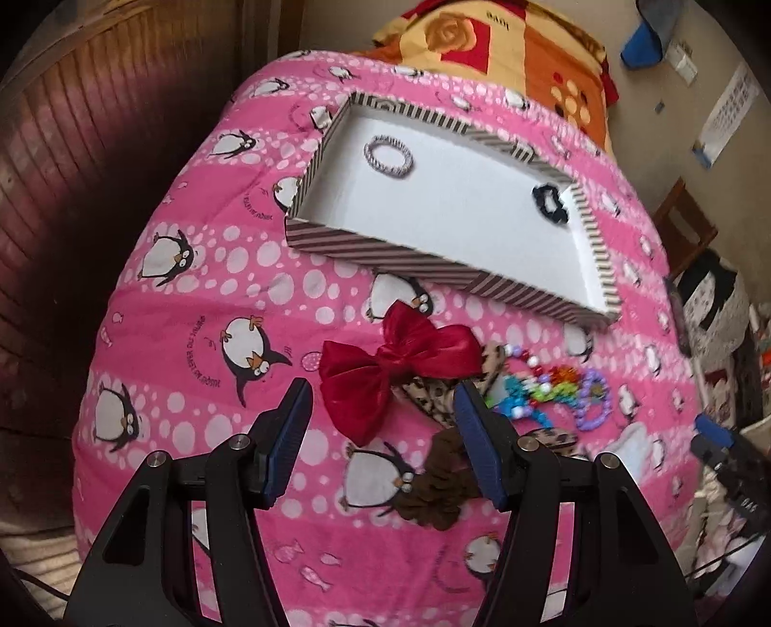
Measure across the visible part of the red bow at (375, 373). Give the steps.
Actual size ≈ 10.0 cm
Endpoints: (325, 405), (456, 324)
Apparent size = √((456 - 325)² + (405 - 324)²) = 154 px
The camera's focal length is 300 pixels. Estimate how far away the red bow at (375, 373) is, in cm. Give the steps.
Distance from the camera = focal length · actual size / apparent size = 300 · 10.0 / 154 = 19.5 cm
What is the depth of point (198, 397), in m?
0.163
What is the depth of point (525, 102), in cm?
37.6
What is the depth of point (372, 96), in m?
0.285
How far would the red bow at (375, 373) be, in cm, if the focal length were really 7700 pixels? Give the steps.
Distance from the camera = focal length · actual size / apparent size = 7700 · 10.0 / 154 = 500.0 cm
